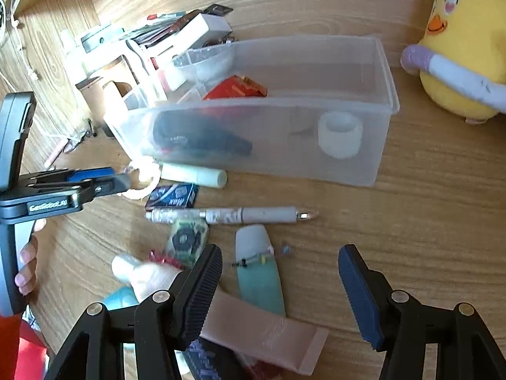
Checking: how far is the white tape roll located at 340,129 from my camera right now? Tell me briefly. I'd estimate 14.3 cm.
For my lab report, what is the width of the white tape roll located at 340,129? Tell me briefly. Probably around 2.8 cm.
